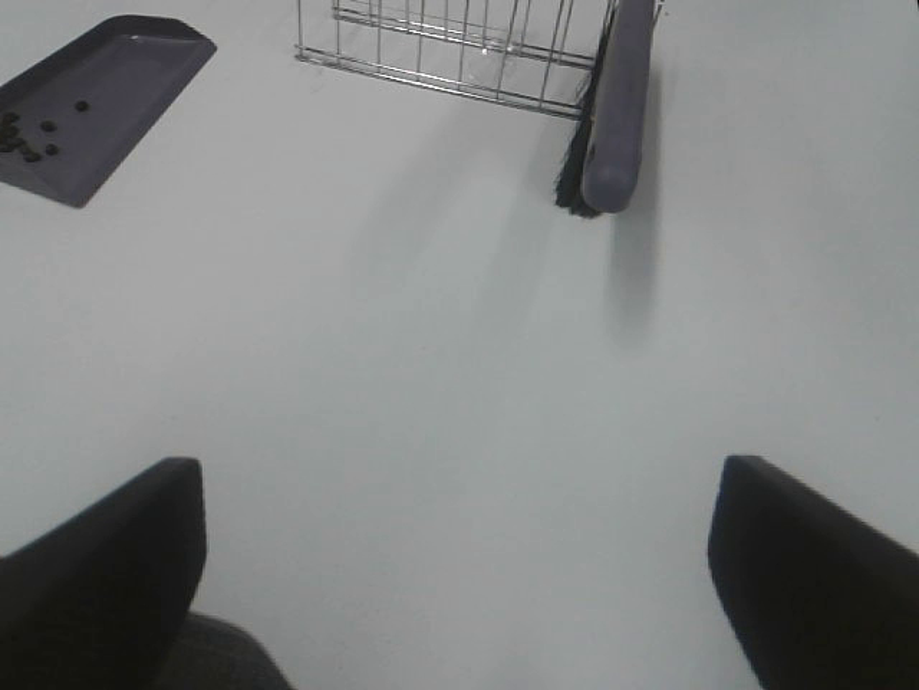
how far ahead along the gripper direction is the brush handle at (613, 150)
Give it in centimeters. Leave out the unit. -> 26.1
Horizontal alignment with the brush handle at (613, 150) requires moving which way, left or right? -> right
